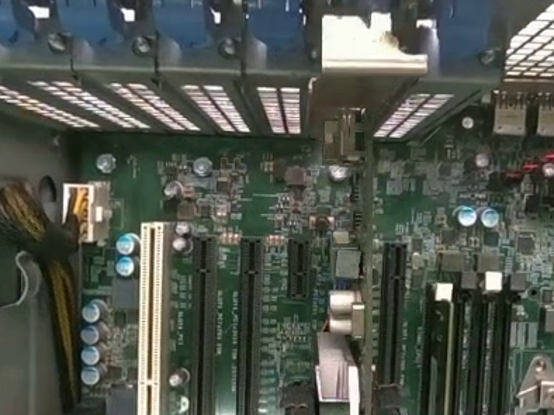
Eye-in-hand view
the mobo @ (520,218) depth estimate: 236 mm
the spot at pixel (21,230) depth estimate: 177 mm
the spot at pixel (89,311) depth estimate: 237 mm
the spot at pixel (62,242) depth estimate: 188 mm
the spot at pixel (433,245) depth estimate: 237 mm
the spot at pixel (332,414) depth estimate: 130 mm
